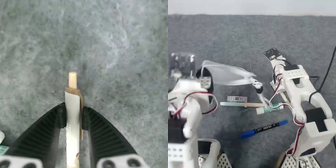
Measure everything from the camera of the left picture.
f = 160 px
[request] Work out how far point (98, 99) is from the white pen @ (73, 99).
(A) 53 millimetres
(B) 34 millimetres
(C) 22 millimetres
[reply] C
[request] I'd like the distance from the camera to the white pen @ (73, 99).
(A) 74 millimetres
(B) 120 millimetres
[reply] B
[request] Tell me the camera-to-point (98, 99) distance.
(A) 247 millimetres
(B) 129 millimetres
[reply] B
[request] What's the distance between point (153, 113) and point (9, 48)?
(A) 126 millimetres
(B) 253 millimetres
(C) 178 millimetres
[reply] A
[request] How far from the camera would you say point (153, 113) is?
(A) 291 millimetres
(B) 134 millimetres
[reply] B
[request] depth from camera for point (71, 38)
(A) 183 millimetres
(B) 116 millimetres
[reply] B
